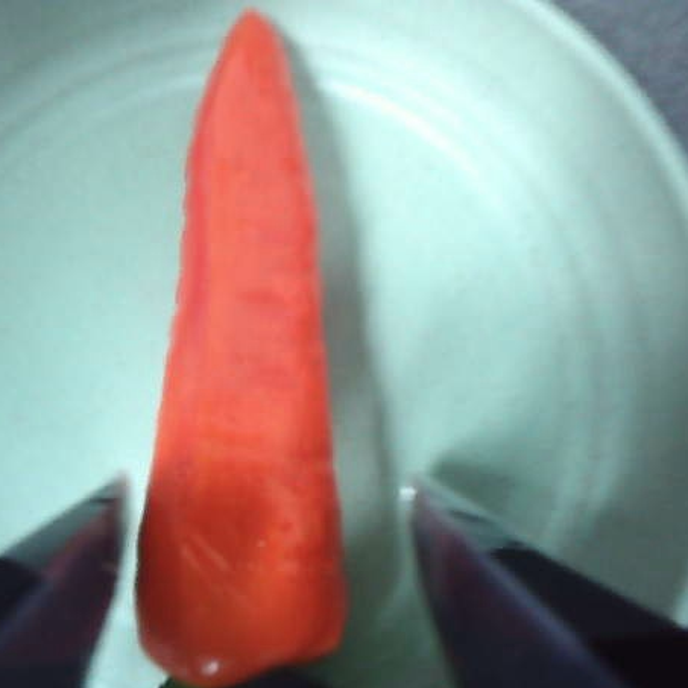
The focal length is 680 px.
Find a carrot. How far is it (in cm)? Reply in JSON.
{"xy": [240, 573], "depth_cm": 10.9}
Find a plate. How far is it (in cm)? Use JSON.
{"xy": [530, 315], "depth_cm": 14.7}
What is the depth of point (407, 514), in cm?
14.5
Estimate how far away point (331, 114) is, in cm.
16.2
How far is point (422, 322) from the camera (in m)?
0.151
